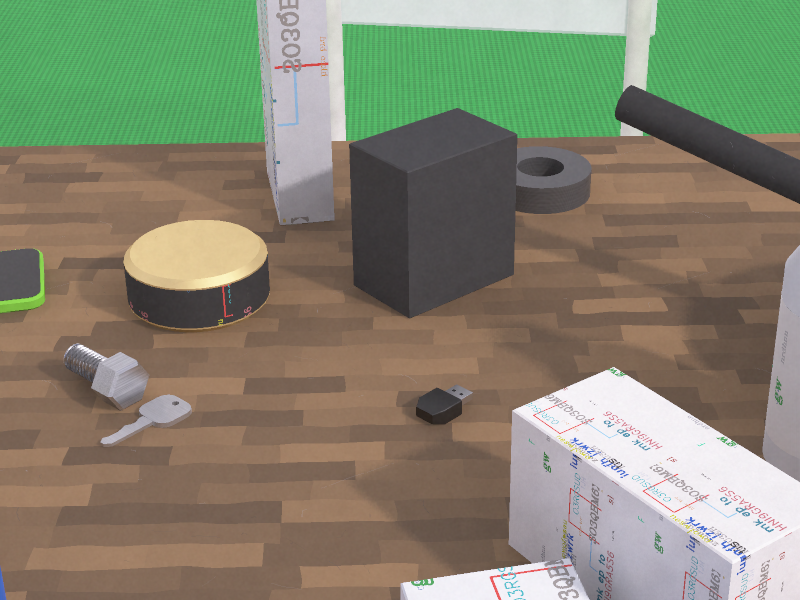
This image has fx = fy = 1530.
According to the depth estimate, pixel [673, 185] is 1056 mm from the camera.
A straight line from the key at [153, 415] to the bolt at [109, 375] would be 31 mm long.
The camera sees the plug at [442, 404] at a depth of 803 mm.
